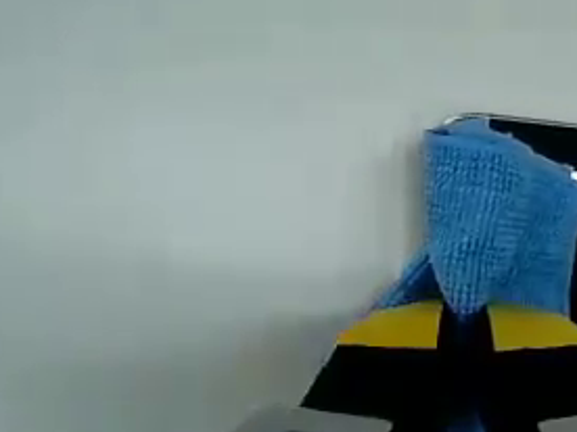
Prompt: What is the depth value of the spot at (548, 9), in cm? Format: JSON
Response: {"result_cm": 15.4}

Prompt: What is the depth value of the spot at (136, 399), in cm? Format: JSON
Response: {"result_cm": 13.5}

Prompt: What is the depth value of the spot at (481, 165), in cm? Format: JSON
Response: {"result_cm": 11.5}

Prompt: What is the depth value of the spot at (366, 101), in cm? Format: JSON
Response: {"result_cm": 14.8}

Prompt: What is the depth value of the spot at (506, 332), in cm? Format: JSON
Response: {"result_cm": 9.5}

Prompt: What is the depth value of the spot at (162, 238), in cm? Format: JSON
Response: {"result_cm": 14.1}

